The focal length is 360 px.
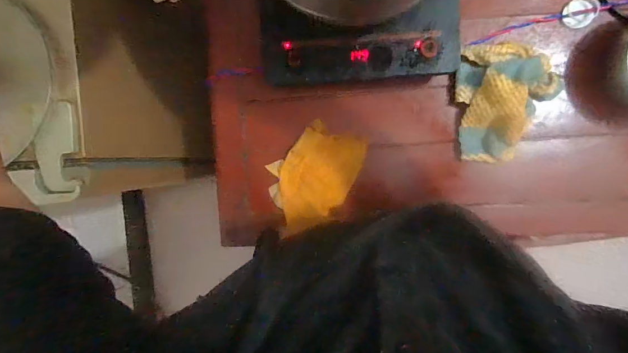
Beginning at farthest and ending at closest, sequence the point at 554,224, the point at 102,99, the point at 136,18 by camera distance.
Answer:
the point at 554,224 → the point at 136,18 → the point at 102,99

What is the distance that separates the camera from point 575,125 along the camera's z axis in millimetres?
573

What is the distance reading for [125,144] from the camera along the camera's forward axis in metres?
0.549

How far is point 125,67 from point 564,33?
0.663 metres

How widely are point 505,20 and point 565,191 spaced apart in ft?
0.970

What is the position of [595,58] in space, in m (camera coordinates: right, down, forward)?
(0.441, -0.186, 0.566)

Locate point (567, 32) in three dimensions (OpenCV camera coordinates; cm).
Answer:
(38.8, -22.1, 55.3)

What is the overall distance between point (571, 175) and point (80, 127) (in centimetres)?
74.5

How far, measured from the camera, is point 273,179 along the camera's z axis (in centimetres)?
58.9

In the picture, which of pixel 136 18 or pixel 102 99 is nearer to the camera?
pixel 102 99

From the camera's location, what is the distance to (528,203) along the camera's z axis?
24.45 inches

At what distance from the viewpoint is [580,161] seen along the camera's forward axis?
0.585 m

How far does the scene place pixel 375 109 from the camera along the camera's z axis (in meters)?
0.595

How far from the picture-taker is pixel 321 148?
569 mm

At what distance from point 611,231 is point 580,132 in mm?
169

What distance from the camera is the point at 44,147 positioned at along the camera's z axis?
44.8cm

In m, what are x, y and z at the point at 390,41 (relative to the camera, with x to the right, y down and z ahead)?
(0.108, -0.190, 0.509)

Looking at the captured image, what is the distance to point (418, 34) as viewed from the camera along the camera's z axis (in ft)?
1.653

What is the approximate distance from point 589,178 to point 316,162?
1.455 feet

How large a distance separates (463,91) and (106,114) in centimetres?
51.7

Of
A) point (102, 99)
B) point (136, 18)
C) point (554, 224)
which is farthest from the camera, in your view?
point (554, 224)

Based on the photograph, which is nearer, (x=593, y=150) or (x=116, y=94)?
(x=116, y=94)
